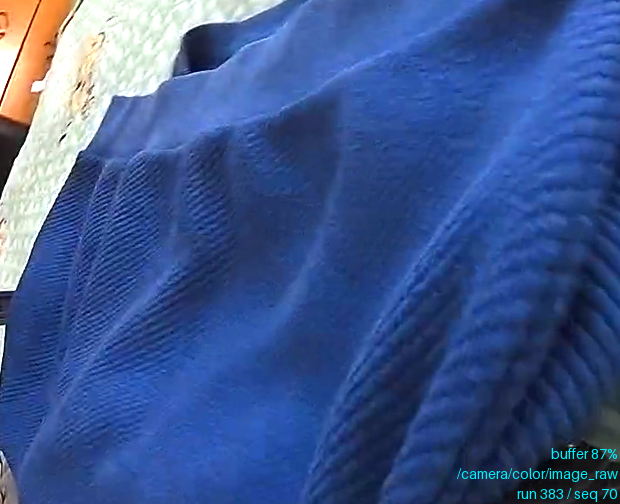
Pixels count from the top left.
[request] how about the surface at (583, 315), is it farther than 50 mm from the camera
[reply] yep
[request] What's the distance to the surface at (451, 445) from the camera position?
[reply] Close to 82 mm.
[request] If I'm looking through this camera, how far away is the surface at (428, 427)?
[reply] Roughly 85 mm.
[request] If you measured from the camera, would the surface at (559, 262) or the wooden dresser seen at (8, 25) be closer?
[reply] It's the surface at (559, 262).
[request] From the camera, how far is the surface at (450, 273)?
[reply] About 90 mm from the camera.
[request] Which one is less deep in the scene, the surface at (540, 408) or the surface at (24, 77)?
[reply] Looks like the surface at (540, 408).
